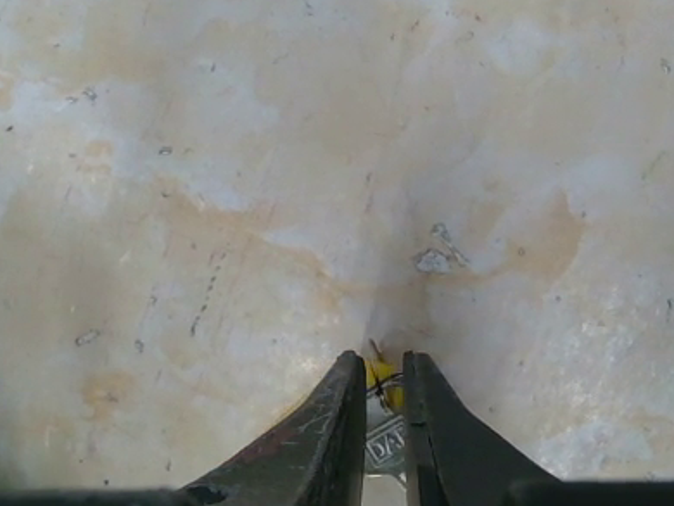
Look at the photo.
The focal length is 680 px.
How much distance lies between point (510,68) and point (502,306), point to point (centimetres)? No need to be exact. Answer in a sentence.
Point (502,306) lies at a distance from point (510,68) of about 5 centimetres.

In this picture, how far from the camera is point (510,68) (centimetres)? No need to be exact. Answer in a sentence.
The estimated depth of point (510,68) from the camera is 15 centimetres.

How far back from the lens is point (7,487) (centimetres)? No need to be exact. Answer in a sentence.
The depth at point (7,487) is 18 centimetres.

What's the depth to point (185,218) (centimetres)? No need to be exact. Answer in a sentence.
From the viewpoint of this photo, point (185,218) is 16 centimetres away.

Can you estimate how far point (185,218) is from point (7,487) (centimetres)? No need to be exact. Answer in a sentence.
The real-world distance between point (7,487) and point (185,218) is approximately 8 centimetres.

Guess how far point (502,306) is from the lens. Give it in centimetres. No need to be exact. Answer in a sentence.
In camera coordinates, point (502,306) has a depth of 15 centimetres.

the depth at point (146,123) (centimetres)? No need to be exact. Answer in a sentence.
From where the picture was taken, point (146,123) is about 16 centimetres away.

